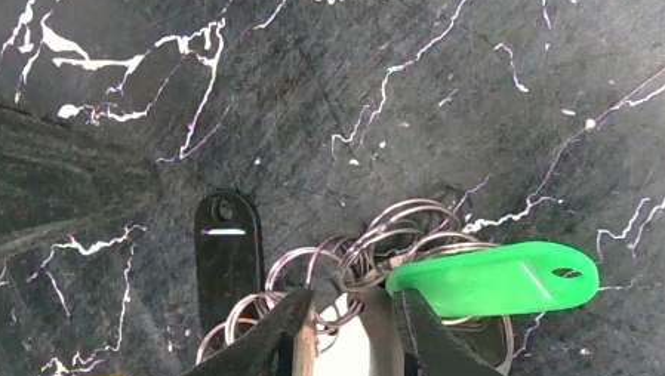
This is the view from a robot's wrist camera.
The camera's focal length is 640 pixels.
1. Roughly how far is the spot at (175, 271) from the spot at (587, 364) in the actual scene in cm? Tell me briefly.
Best guess: 12.0 cm.
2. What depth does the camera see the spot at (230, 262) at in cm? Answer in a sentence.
It's 18.7 cm away.
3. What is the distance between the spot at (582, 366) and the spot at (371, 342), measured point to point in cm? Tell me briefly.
About 5.4 cm, straight-line.
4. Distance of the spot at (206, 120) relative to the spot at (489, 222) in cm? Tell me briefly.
Best guess: 8.6 cm.
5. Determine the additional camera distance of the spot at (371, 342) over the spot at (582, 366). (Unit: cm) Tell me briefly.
About 2.5 cm.
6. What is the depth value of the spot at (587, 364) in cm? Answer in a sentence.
It's roughly 14.4 cm from the lens.
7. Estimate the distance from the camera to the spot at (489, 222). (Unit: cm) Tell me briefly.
Close to 15.3 cm.
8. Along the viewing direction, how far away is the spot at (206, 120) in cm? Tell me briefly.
Somewhere near 18.9 cm.
